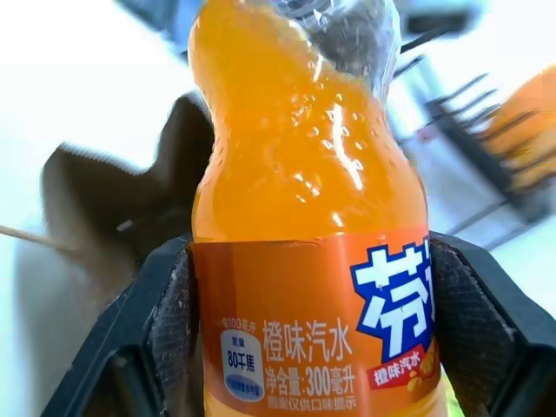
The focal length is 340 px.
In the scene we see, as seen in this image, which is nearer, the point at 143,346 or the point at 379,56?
the point at 143,346

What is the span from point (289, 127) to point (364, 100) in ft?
0.069

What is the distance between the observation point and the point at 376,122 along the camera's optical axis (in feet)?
0.276

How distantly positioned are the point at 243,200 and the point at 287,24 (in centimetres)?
4.5

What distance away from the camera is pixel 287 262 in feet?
0.219

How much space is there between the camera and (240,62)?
0.276ft

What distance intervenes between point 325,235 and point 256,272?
0.051 ft

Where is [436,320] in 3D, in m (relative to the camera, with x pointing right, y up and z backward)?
(0.038, -0.026, -0.079)

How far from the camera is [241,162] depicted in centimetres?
7.9

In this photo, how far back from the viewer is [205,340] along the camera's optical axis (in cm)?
7.9

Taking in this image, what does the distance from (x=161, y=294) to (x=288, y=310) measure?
2.5 cm

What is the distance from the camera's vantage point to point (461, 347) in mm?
70

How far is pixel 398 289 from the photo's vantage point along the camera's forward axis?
68mm

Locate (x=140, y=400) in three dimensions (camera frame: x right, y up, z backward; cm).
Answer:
(-2.3, -3.4, -6.0)

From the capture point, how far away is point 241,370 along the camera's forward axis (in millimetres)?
70

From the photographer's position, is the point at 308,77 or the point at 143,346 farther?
the point at 308,77

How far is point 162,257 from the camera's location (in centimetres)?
7.7

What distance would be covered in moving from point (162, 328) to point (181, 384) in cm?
1.6

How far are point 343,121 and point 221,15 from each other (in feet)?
0.136

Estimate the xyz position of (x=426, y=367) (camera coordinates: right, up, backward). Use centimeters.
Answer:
(3.2, -3.3, -7.1)
